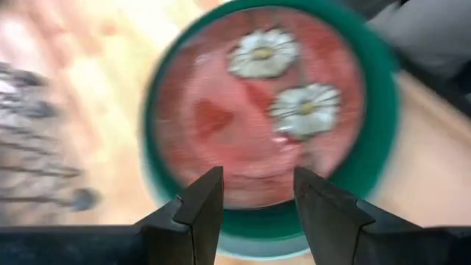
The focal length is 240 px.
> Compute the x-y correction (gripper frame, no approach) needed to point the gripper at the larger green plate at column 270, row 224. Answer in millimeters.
17 millimeters to the right, 84 millimeters down
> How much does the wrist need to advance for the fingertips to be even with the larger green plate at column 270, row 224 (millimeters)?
roughly 65 millimeters
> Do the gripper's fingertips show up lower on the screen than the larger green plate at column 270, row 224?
no
